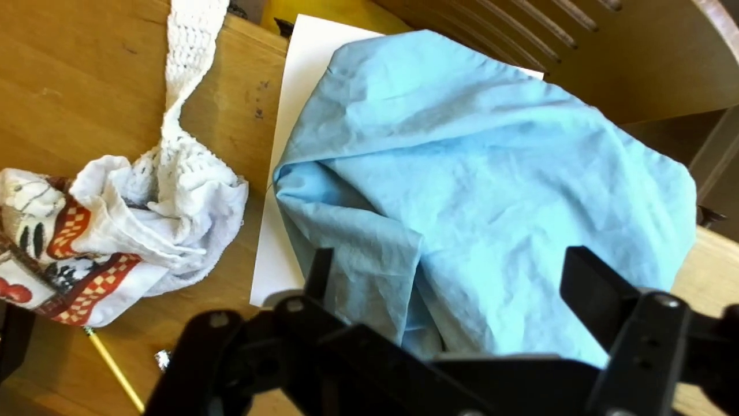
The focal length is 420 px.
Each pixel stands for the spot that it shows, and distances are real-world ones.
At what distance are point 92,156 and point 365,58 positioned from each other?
0.295 m

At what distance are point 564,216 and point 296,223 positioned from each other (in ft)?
0.658

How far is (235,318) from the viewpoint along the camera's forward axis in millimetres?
110

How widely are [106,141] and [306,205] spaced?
0.244 meters

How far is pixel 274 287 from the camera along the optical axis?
0.422 meters

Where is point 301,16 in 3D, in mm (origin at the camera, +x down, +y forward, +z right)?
(-164, 357, -60)

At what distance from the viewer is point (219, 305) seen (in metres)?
0.436

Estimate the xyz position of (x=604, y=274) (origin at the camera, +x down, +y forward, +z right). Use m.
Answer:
(0.020, 0.133, 0.073)

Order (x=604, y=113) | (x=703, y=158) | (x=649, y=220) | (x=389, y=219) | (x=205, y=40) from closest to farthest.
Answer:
(x=389, y=219), (x=649, y=220), (x=205, y=40), (x=604, y=113), (x=703, y=158)

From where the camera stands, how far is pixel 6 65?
403mm

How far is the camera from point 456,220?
1.002 feet

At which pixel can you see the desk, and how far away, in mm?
(86, 98), 400 mm

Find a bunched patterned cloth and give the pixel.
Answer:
(150,231)

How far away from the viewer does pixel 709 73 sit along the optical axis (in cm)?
29.8

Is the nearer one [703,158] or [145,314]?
[145,314]

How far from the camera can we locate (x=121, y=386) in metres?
0.480

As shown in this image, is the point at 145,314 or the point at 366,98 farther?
the point at 145,314

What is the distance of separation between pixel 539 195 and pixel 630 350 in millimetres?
239

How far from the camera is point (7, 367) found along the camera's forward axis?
454mm
